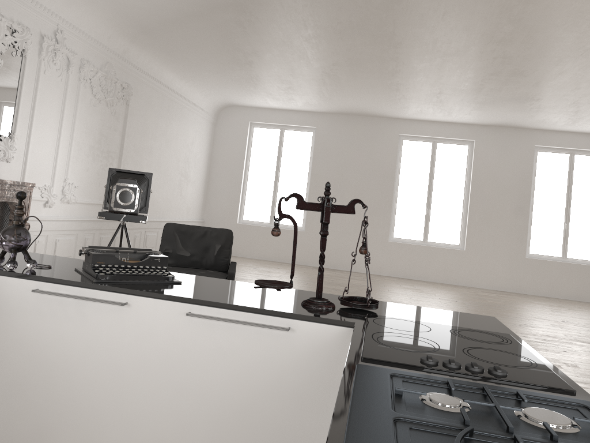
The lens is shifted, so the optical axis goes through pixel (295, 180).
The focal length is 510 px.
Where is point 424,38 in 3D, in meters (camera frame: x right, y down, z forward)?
(1.78, -1.95, 7.00)

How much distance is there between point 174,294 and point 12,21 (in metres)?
5.46

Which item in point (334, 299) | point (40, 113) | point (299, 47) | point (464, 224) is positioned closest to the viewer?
point (334, 299)

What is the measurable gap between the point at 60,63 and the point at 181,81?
3.79 m

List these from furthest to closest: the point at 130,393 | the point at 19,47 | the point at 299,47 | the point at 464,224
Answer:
1. the point at 464,224
2. the point at 299,47
3. the point at 19,47
4. the point at 130,393

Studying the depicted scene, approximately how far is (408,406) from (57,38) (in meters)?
7.03

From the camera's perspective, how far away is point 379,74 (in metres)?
8.95

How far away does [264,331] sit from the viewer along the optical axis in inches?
70.2

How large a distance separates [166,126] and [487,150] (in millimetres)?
7390

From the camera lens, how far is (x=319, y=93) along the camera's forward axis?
1078 cm

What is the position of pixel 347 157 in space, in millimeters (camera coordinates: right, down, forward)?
(1305, -582, 12607)

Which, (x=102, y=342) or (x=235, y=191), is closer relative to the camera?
(x=102, y=342)

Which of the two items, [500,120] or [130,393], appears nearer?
[130,393]

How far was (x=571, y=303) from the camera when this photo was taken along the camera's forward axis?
10.8 meters

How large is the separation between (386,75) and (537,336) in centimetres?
477

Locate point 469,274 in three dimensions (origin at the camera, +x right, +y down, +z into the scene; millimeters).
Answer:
(4089, 2186, 11910)

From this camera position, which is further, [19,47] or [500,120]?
[500,120]

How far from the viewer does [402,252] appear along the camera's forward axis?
12.2m

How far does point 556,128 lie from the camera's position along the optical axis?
11.6 m

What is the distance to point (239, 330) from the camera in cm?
180

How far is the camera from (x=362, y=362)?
1254 millimetres

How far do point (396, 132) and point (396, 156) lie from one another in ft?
1.91

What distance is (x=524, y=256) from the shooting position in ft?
38.5
